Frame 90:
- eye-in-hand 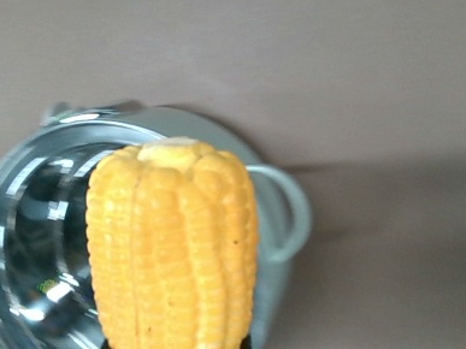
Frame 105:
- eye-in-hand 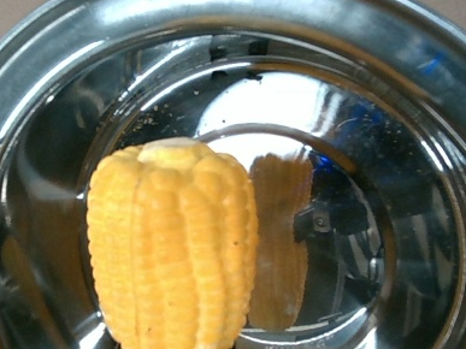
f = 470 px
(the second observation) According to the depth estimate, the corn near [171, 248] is 11.7cm from the camera.
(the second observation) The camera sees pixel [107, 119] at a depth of 18.0cm.
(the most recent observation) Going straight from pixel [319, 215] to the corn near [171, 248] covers 10.7cm.
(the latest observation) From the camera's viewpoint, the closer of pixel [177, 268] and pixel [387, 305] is pixel [177, 268].
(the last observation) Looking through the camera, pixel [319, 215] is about 20.9cm away.
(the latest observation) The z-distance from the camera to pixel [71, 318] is 19.4cm.
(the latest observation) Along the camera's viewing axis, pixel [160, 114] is 18.7cm out.
